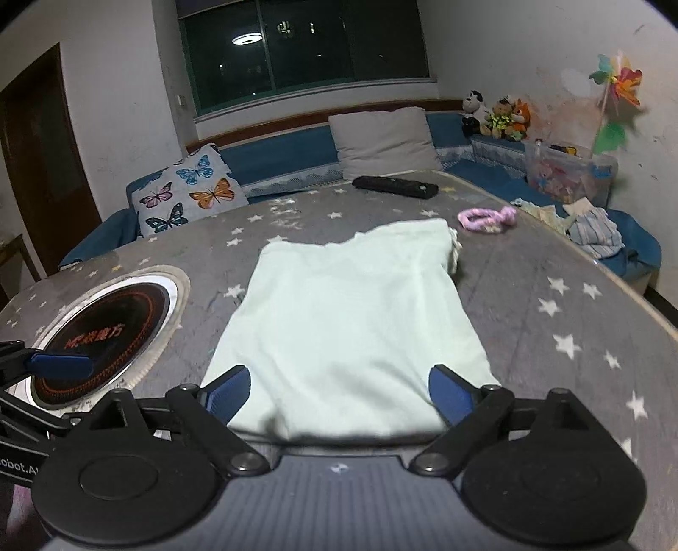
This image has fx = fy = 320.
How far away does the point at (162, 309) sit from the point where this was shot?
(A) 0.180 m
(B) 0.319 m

B

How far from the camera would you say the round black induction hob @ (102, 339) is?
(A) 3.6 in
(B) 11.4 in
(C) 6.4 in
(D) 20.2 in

B

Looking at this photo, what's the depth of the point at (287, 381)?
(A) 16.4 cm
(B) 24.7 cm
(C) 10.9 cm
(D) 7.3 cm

A

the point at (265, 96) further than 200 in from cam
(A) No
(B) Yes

A

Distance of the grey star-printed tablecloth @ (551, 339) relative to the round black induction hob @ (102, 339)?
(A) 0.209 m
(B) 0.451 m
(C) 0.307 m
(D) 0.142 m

B

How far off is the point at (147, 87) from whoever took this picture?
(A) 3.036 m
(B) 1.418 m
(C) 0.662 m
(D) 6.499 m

B

